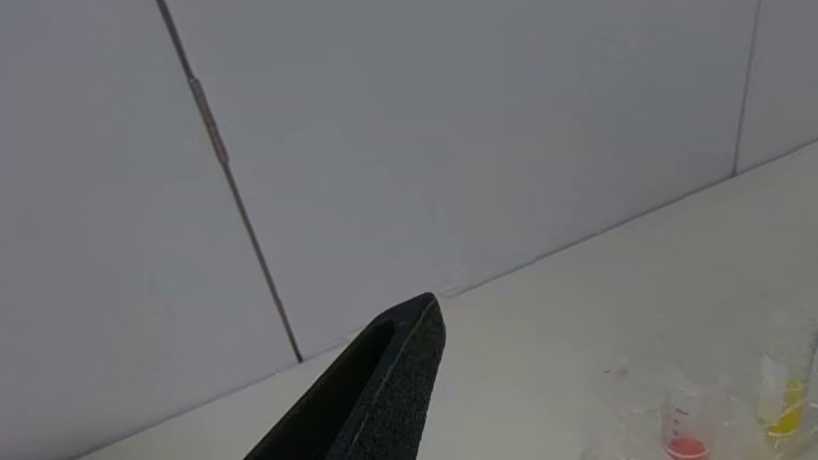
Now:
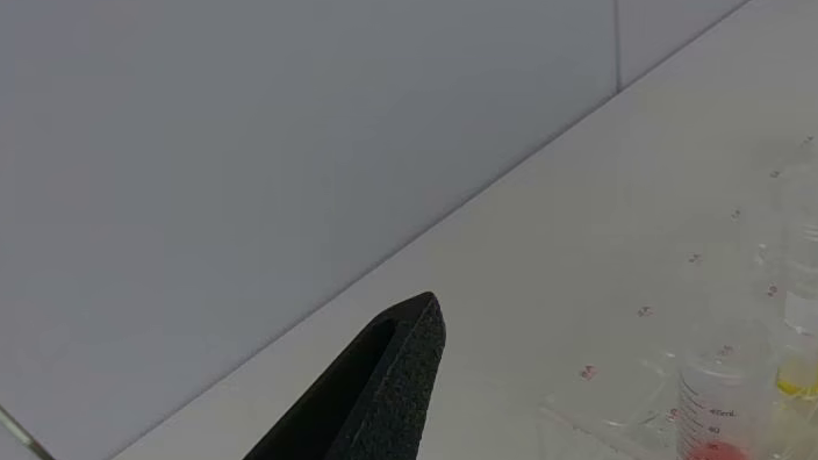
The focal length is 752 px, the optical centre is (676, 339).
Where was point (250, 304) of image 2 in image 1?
[429, 273]
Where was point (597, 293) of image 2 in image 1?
[662, 323]
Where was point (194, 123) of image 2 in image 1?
[430, 155]
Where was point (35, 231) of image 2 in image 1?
[328, 204]
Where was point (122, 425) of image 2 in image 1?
[335, 331]
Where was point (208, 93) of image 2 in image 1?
[443, 139]
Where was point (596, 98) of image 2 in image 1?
[712, 175]
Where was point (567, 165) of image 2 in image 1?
[673, 223]
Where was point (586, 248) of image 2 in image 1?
[665, 288]
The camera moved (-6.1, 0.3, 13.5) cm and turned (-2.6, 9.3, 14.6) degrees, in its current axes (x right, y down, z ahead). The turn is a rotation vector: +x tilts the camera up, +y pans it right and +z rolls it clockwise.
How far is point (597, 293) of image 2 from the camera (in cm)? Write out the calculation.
Same point in image 1: (662, 323)
Lens distortion: small
Without the rotation = (662, 323) rotated by (2.6, -9.3, -14.6) degrees = (532, 308)
Parallax in x = 532 − 597 = -65 px
Pixels from centre = 532 − 676 = -144 px
Depth = (focal length × move right − pixels from centre × move ahead) ÷ parallax = (752 × (-6.1) − (-144) × 13.5) ÷ (-65) = (-4587.2 − (-1944)) ÷ (-65) = -2643.2 ÷ (-65) = 40.7 cm
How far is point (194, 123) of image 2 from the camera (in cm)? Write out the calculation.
Same point in image 1: (430, 155)
Lens distortion: small
Without the rotation = (430, 155) rotated by (2.6, -9.3, -14.6) degrees = (236, 194)
Parallax in y = 194 − 123 = 71 px
Pixels from centre = 194 − 339 = -145 px
Depth = (focal length × move down − pixels from centre × move ahead) ÷ parallax = (752 × 0.3 − (-145) × 13.5) ÷ 71 = (225.6 − (-1957.5)) ÷ 71 = 2183.1 ÷ 71 = 30.7 cm
